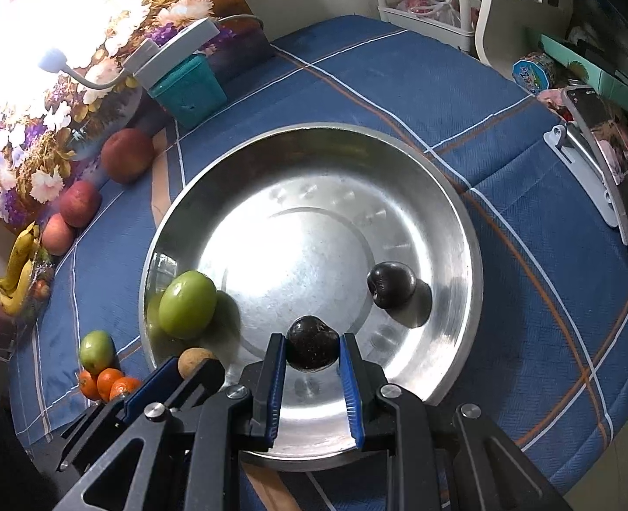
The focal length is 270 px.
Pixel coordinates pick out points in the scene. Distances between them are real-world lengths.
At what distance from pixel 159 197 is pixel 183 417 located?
25.5 centimetres

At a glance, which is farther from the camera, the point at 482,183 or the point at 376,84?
the point at 376,84

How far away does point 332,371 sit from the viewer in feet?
0.50

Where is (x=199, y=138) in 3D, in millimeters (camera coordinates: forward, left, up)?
(281, 136, 143)

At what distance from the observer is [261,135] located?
0.20 meters

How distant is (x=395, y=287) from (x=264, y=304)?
0.296 ft

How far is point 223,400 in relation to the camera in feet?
0.23

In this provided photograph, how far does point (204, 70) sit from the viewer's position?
25.3 cm

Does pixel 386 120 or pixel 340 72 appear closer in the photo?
pixel 386 120

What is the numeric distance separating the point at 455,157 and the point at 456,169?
12 millimetres

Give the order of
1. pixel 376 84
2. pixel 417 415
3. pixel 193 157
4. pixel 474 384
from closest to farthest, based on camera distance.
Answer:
pixel 417 415 → pixel 474 384 → pixel 376 84 → pixel 193 157

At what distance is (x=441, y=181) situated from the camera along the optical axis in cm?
14.5

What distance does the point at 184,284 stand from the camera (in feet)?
0.55

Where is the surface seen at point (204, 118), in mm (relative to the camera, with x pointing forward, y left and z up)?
(301, 142, 182)

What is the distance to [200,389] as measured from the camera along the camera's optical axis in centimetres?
11.3

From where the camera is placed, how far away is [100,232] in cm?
28.5

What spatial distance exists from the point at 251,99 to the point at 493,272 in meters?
0.32

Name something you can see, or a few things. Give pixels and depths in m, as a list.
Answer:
- dark round fruit (312, 343): 0.116 m
